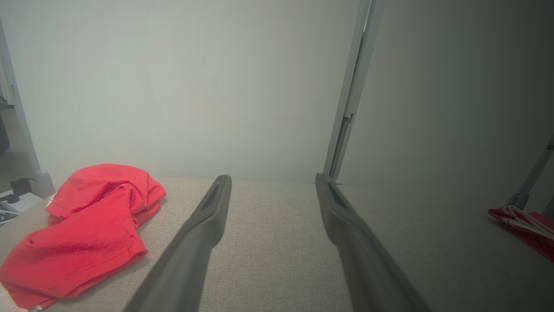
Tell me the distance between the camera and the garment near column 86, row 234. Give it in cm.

21.7

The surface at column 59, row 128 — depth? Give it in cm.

61.1

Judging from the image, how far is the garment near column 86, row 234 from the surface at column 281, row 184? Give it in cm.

33.8

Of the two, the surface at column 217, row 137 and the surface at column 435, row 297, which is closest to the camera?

surface at column 435, row 297

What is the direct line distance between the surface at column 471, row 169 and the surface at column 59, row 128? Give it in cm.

151.9

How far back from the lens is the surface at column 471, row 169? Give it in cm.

88.2

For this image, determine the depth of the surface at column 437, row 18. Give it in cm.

63.8

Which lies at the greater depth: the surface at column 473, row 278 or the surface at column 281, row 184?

surface at column 281, row 184

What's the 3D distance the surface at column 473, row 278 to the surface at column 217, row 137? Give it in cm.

67.1

